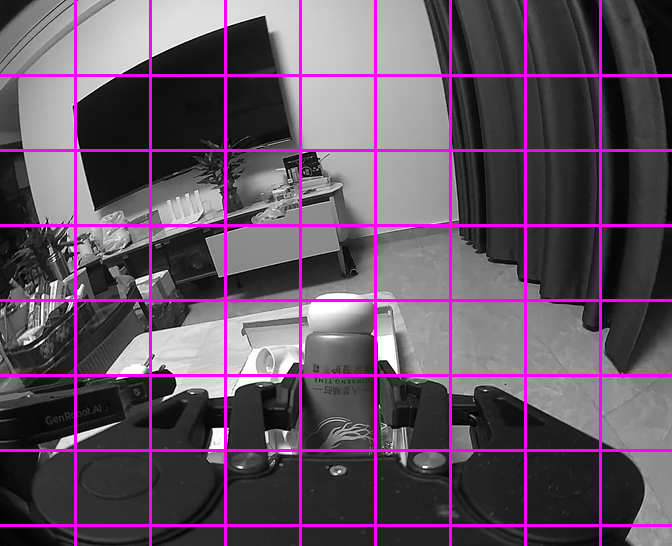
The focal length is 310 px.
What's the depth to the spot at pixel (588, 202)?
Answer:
about 76.3 cm
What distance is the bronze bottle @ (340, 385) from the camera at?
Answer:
about 11.5 cm
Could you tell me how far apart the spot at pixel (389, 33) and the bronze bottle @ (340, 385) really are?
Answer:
about 190.6 cm
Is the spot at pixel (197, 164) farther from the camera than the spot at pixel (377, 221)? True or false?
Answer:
false
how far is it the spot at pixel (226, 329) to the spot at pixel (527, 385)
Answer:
about 78.0 cm
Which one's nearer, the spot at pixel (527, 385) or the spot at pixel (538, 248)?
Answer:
the spot at pixel (527, 385)
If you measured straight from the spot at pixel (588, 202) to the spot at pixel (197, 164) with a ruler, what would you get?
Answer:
about 184.5 cm
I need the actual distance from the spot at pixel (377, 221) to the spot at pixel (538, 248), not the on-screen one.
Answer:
about 98.4 cm
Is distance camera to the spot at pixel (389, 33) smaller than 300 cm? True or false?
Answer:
true
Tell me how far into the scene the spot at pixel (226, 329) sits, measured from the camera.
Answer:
about 56.1 cm
